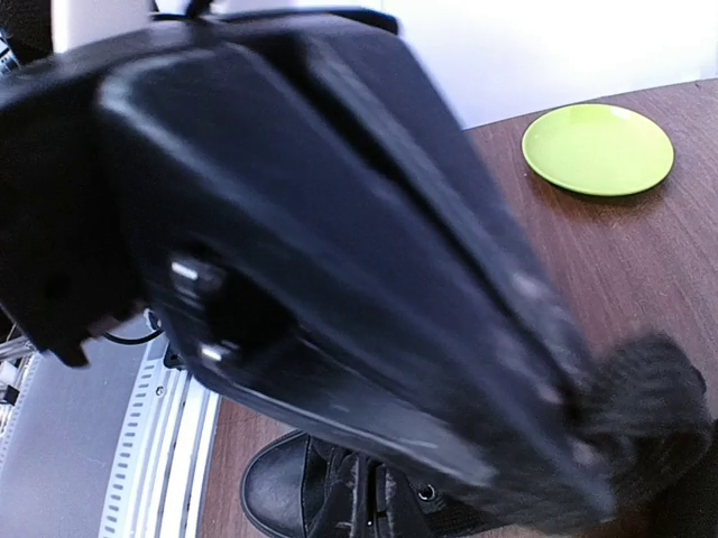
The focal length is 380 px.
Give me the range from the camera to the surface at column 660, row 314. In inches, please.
about 8in
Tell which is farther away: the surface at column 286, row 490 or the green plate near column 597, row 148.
the green plate near column 597, row 148
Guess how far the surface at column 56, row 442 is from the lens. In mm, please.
about 330mm
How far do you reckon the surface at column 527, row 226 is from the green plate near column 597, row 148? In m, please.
about 0.12m
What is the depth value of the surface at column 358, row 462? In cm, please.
about 8cm
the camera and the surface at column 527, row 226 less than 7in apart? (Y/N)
N
